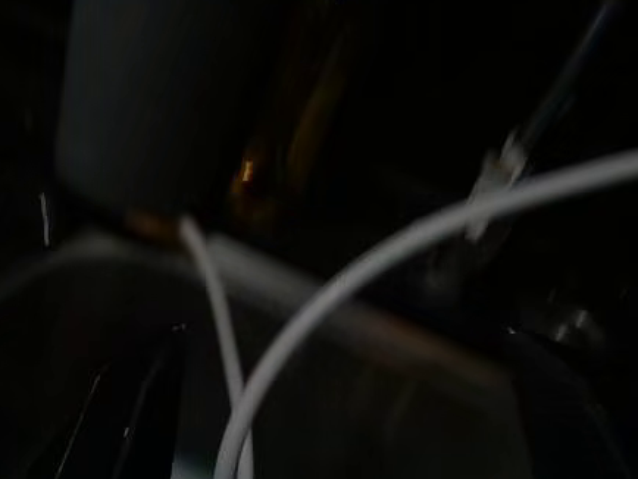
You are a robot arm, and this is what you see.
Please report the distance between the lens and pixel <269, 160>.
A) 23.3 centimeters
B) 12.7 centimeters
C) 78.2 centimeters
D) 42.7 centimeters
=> D
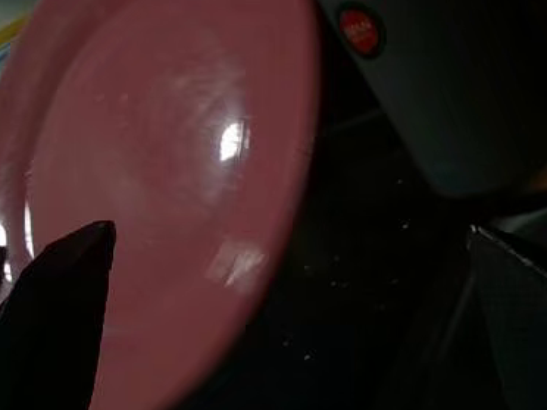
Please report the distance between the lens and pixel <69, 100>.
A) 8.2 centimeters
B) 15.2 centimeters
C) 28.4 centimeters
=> C
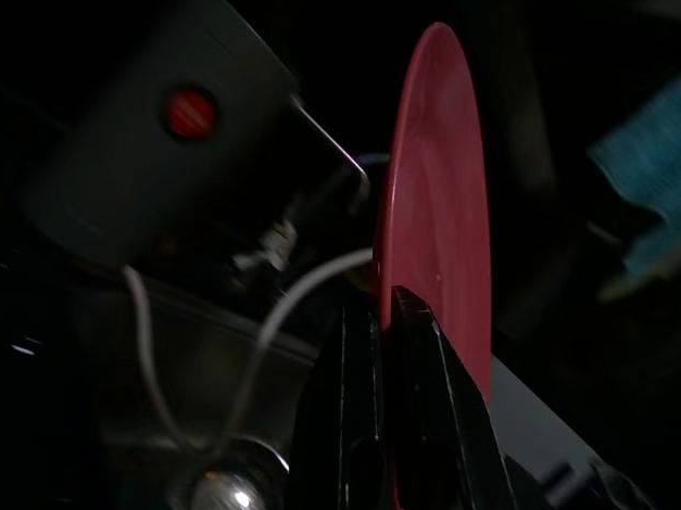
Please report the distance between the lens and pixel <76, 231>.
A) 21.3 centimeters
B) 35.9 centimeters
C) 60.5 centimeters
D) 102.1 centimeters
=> B
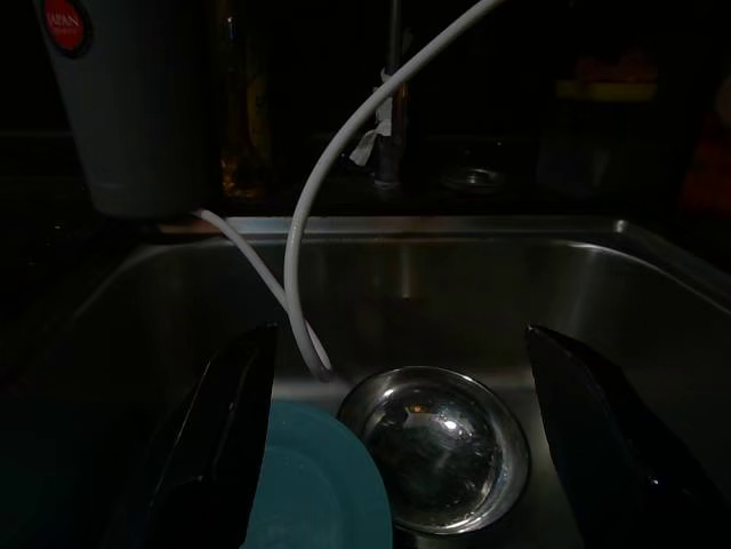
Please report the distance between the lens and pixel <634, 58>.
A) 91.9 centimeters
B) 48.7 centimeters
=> B
